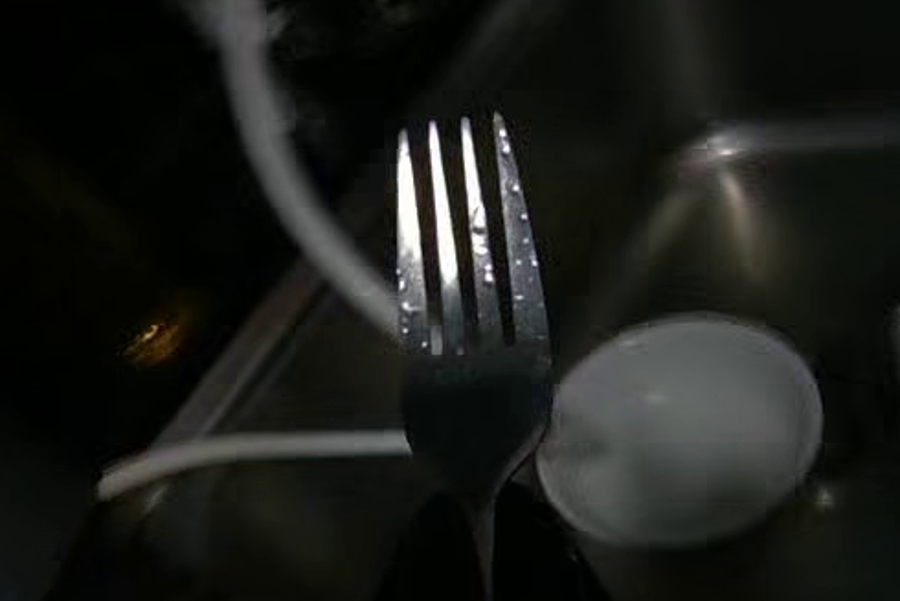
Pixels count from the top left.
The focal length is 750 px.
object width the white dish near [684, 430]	6.1in
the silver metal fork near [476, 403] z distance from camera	4.3in
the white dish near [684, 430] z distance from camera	16.9in
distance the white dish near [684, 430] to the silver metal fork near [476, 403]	13.8in
